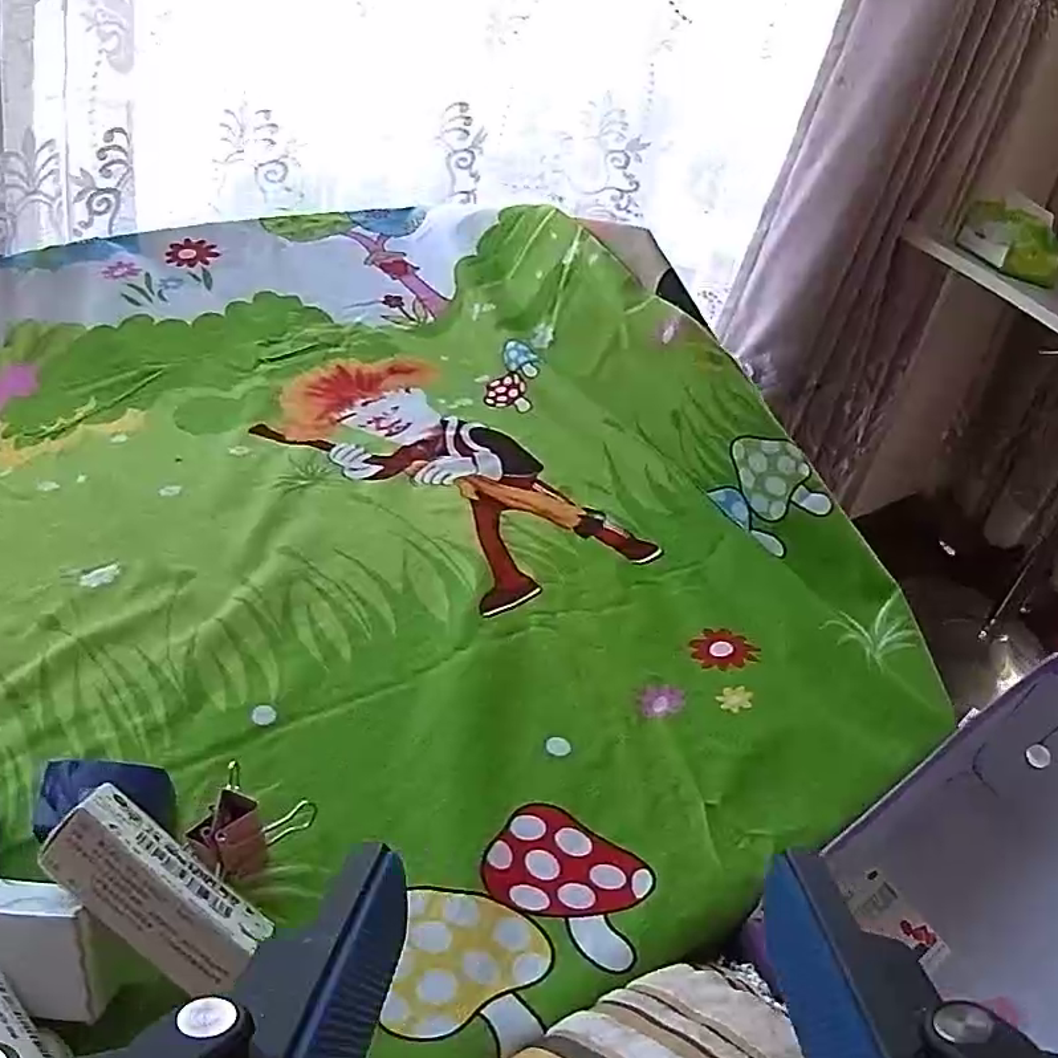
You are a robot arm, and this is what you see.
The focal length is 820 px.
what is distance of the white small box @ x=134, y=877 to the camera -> 20.0 cm.
